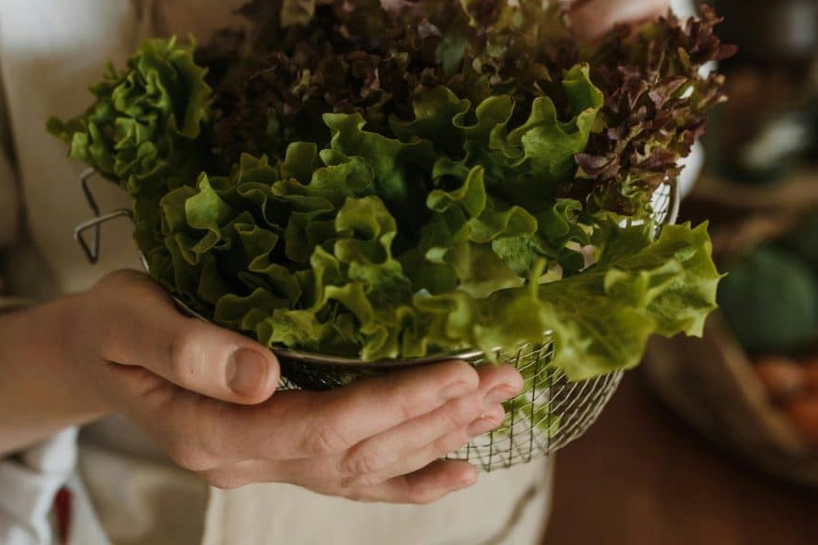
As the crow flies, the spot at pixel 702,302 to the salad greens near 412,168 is 0.111 meters.
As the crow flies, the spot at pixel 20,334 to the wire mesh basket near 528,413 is 0.221 meters.
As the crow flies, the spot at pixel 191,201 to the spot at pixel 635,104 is 0.160 meters.
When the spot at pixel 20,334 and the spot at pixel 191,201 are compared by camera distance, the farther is the spot at pixel 20,334.
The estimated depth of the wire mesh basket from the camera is 0.536 meters.
